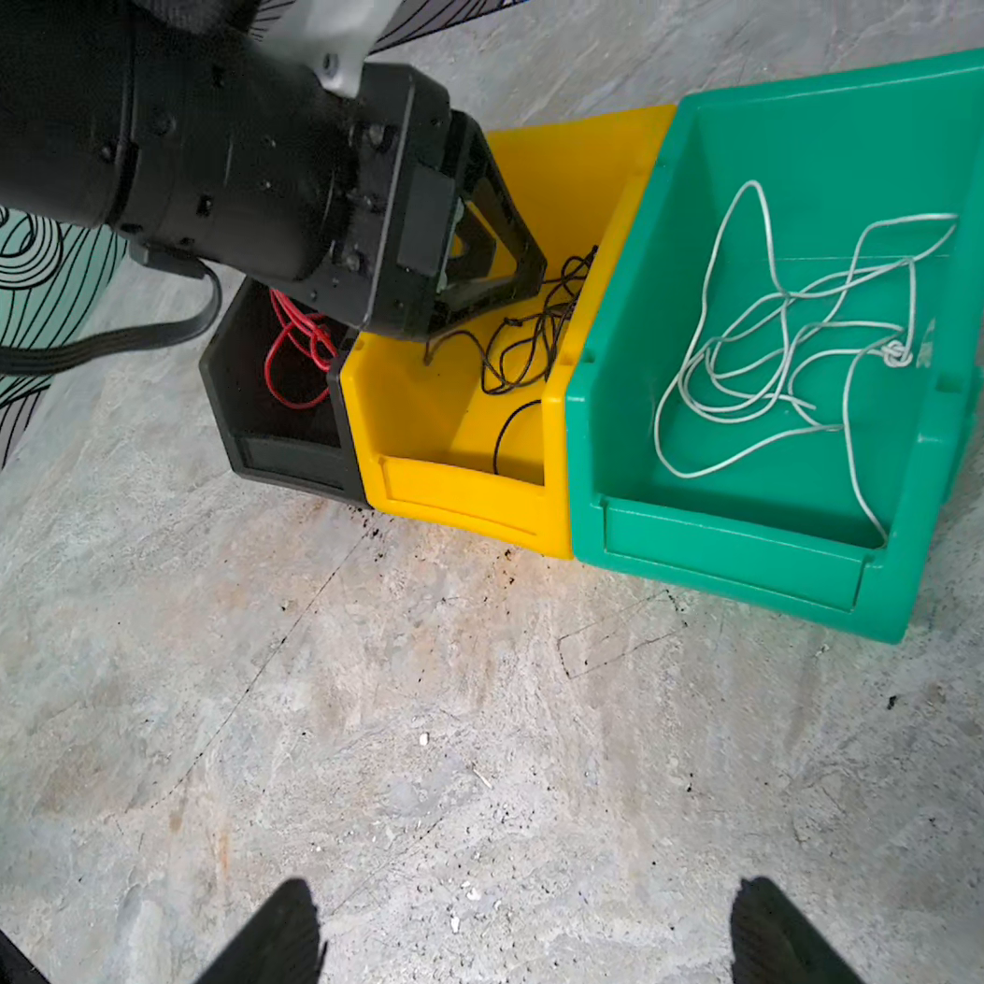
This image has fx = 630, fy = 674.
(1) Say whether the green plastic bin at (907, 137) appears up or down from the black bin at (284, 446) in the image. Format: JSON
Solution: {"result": "up"}
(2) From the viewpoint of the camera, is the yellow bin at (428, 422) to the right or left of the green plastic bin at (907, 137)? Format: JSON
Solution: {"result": "left"}
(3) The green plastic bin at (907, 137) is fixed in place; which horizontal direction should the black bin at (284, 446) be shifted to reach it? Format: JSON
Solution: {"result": "right"}
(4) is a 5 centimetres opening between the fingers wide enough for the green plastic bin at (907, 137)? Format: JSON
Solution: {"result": false}
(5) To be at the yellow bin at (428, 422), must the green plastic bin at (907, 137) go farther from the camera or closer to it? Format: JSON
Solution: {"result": "farther"}
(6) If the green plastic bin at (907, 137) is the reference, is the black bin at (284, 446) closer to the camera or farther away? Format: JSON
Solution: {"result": "farther"}
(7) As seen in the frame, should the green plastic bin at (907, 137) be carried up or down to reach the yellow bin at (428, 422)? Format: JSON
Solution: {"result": "down"}
